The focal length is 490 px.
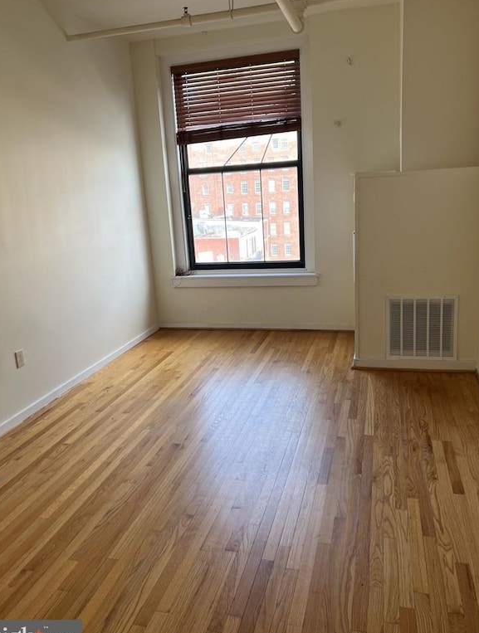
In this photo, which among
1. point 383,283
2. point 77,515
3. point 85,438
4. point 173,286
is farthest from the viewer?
point 173,286

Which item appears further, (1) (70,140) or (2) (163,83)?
(2) (163,83)

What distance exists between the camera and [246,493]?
239 centimetres

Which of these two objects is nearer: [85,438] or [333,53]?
[85,438]

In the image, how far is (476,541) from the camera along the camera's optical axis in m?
1.97

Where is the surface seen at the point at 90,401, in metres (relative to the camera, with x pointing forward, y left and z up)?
(3.66, 1.10, -0.63)

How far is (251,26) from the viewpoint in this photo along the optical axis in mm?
4666

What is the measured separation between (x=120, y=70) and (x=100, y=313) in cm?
240

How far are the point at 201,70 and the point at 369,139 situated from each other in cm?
184

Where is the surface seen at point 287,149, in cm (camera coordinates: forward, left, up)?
(495, -48, 168)

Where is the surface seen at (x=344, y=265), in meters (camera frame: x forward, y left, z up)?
(4.96, -1.06, 0.52)

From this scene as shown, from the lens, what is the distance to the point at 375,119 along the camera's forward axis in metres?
4.55

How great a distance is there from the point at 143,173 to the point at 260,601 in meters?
4.43

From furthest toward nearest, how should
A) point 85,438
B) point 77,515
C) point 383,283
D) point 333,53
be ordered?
point 333,53 > point 383,283 > point 85,438 > point 77,515

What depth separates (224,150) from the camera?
5.12 meters

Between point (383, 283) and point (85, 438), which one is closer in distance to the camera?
point (85, 438)

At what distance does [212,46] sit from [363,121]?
5.48ft

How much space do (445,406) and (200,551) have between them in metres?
1.93

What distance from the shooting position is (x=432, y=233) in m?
3.65

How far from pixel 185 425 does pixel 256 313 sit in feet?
7.65

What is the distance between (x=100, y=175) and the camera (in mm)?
4410

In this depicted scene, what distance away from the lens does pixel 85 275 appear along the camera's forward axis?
4167mm

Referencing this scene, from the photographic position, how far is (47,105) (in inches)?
145
